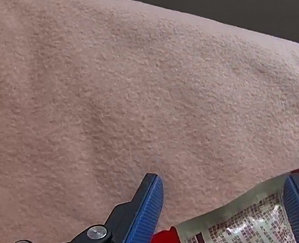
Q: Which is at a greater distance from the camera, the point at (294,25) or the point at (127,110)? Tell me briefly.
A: The point at (294,25) is further away.
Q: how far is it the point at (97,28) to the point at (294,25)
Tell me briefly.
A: About 27 inches, straight-line.
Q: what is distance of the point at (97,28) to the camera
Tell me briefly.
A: Estimated at 6 inches.
